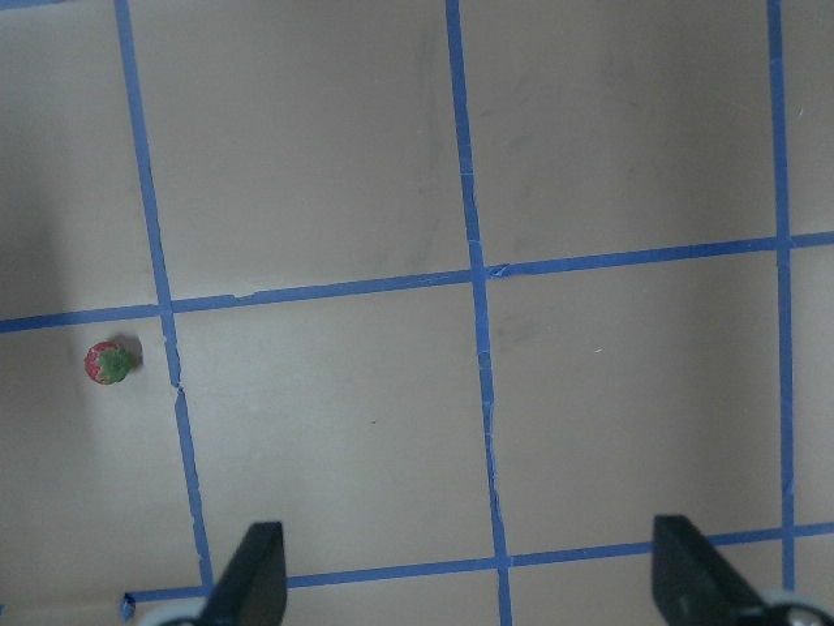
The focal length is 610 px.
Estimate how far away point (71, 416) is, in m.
0.483
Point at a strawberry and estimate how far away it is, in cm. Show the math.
Pixel: (108, 361)
Edge pixels: (91, 347), (123, 378)
Size in pixels = sqrt((123 - 91)^2 + (378 - 347)^2) = 45 px
Actual size ≈ 3.2 cm
Distance from the camera = focal length * actual size / size in pixels = 610 * 3.2 / 45 = 43.4 cm
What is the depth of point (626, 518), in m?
0.495
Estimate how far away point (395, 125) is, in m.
0.454
